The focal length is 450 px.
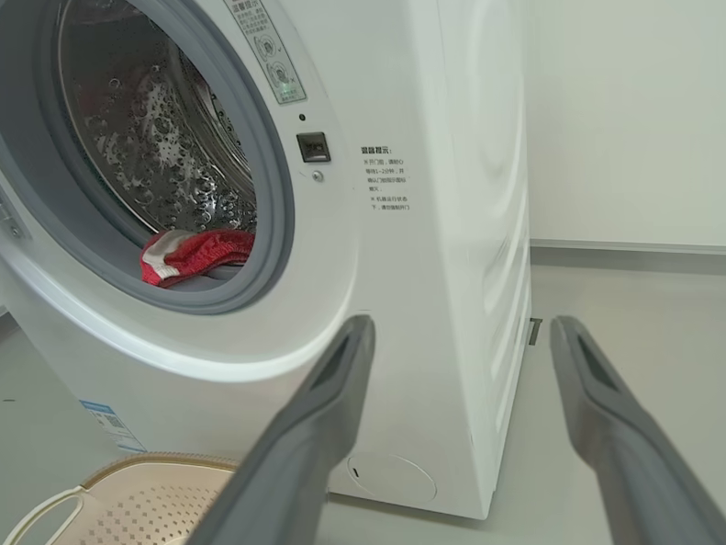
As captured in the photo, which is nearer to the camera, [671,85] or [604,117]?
[671,85]

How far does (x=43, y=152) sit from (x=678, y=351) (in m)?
0.88

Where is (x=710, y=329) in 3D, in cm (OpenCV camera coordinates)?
(59.8, 9.8, 68.4)

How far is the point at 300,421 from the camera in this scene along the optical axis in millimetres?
76

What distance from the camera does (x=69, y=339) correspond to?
1.910 ft

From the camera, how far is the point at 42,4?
16.59 inches

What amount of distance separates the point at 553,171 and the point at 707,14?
33.6 centimetres

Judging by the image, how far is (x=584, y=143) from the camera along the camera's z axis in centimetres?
77.4

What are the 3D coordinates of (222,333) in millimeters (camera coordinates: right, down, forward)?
(-144, 63, 496)

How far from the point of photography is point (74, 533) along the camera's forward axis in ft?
1.69

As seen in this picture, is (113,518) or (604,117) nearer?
(113,518)

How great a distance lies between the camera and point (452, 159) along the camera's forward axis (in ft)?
1.04

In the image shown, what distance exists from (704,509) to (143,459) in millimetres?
602

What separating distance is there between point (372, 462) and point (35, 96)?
1.628 feet

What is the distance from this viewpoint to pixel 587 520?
1.567ft

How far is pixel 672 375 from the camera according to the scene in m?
0.62

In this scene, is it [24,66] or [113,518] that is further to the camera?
[113,518]
